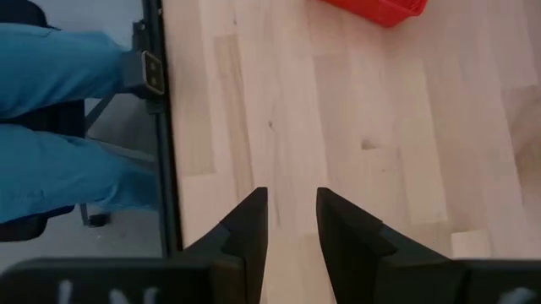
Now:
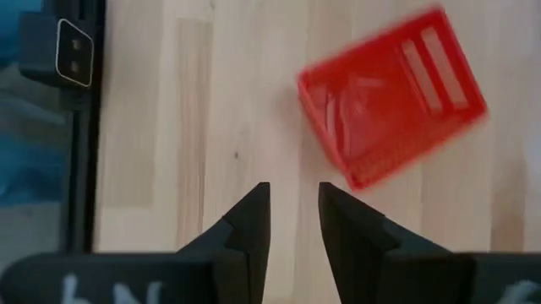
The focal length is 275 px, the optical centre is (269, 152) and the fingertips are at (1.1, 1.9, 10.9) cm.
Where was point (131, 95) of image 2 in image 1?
[190, 96]
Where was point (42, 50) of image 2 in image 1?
[136, 72]
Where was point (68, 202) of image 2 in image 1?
[159, 184]
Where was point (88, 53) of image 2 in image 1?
[159, 71]
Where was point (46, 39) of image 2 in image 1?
[136, 65]
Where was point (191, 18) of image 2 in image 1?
[223, 35]
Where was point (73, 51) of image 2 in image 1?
[152, 71]
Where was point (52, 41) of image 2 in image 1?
[140, 66]
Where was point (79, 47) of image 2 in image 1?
[154, 68]
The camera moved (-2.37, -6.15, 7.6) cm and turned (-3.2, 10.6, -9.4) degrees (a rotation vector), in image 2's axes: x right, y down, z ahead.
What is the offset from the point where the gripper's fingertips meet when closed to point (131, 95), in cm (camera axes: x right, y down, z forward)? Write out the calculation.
Match in image 1: (190, 96)
Lens distortion: small
With the camera's turn undone = (190, 96) rotated by (3.2, -10.6, 9.4) degrees = (142, 57)
Shift in y = 57 - 95 = -38 px
Pixels from centre = 57 - 152 = -95 px
Depth = (focal length * move down - pixels from centre * move ahead) / shift = (275 * (-6.15) - (-95) * 7.6) / (-38) = (-1691.25 - (-722)) / (-38) = -969.25 / (-38) = 25.5 cm
Right of the camera = (x - centre x) * depth / focal length = (131 - 269) * 25.5 / 275 = -12.8 cm
Down from the camera = (y - centre y) * depth / focal length = (95 - 152) * 25.5 / 275 = -5.3 cm
From the fingertips = (right, down, depth) - fingertips = (-12.8, -5.3, 25.5) - (1.1, 1.9, 10.9) = (-13.9, -7.2, 14.6) cm
Would the fingertips close on that exact spot? no
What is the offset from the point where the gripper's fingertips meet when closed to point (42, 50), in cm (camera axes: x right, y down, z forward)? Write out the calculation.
Match in image 1: (136, 72)
Lens distortion: small
With the camera's turn undone = (136, 72) rotated by (3.2, -10.6, 9.4) degrees = (82, 17)
Shift in x = 82 - 42 = 40 px
Pixels from centre = 82 - 269 = -187 px
Depth = (focal length * move right - pixels from centre * move ahead) / shift = (275 * (-2.37) - (-187) * 7.6) / 40 = (-651.75 - (-1421.2)) / 40 = 769.45 / 40 = 19.2 cm
Right of the camera ≈ -16.1 cm
Down from the camera ≈ -7.2 cm
From the fingertips = (right, down, depth) - fingertips = (-16.1, -7.2, 19.2) - (1.1, 1.9, 10.9) = (-17.2, -9.1, 8.3) cm
Would the fingertips close on that exact spot? no
